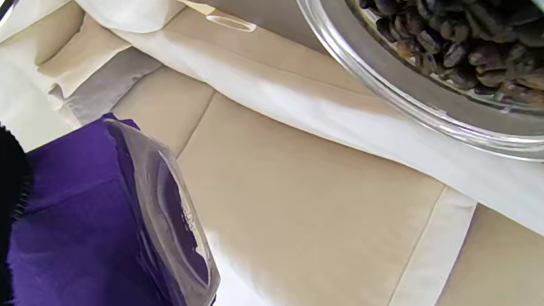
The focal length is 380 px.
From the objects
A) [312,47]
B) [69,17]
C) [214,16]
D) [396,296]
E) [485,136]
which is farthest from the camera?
[69,17]

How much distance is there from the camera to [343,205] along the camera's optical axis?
0.426 metres

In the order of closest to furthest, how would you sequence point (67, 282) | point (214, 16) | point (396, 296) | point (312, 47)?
point (67, 282) < point (396, 296) < point (312, 47) < point (214, 16)

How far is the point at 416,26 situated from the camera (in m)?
0.132

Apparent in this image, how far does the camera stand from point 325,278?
390 mm

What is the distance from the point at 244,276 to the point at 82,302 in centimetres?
34.1

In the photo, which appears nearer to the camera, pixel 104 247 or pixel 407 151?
pixel 104 247

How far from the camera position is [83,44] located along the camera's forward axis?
0.910 metres

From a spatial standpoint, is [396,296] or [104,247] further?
[396,296]

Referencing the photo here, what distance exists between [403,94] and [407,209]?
278 mm

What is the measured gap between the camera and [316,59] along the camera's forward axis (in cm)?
57.6

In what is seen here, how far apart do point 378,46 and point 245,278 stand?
0.320 metres

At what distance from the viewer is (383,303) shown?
367 mm

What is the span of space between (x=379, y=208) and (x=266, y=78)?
0.270 m

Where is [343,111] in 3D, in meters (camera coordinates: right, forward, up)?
(0.080, 0.477, 0.047)

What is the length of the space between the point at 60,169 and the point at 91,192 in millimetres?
10

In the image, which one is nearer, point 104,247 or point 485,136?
point 104,247

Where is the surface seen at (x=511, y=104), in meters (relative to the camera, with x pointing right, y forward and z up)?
(0.069, 0.128, 0.013)

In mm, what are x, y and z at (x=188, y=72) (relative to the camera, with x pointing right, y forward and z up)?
(-156, 704, 148)

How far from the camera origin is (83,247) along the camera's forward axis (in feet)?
0.285

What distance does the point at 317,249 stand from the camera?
1.336 ft

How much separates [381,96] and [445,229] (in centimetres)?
28.1

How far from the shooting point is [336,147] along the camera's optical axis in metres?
0.470
